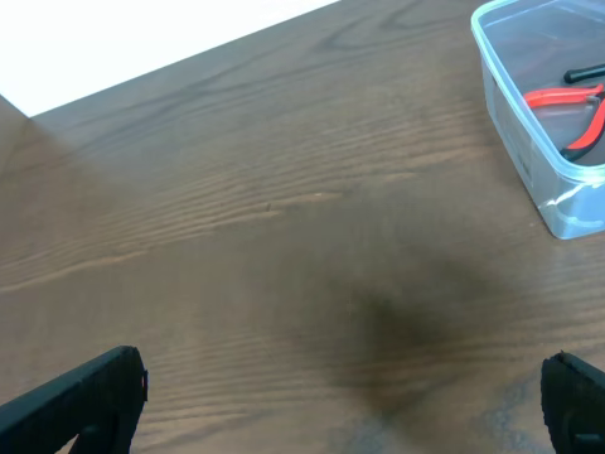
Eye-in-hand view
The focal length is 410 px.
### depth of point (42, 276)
Roughly 49.4 centimeters.

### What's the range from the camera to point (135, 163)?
Roughly 54.4 centimeters.

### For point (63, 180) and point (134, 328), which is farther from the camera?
Point (63, 180).

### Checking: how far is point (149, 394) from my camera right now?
Roughly 35.8 centimeters.

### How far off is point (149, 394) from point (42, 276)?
Roughly 23.0 centimeters.

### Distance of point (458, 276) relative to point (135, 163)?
Roughly 42.5 centimeters.

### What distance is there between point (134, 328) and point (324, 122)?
Roughly 28.4 centimeters.

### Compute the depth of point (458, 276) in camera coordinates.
Roughly 30.7 centimeters.

